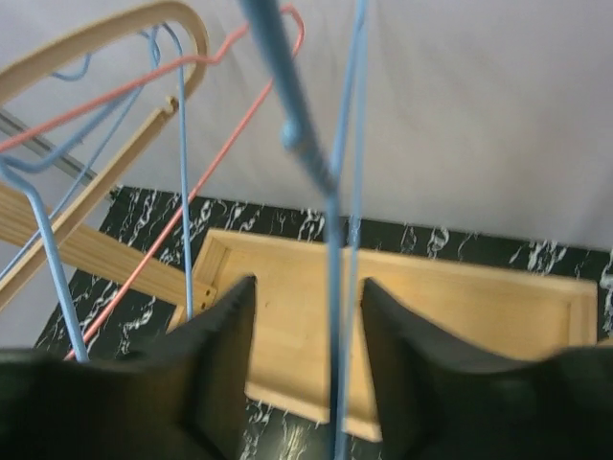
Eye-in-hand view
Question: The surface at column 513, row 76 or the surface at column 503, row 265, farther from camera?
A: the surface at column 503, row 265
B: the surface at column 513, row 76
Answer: A

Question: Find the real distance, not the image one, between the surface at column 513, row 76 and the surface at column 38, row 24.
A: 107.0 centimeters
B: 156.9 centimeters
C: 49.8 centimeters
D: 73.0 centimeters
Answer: C

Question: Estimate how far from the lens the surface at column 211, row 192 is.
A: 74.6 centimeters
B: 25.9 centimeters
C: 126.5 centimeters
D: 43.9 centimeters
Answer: A

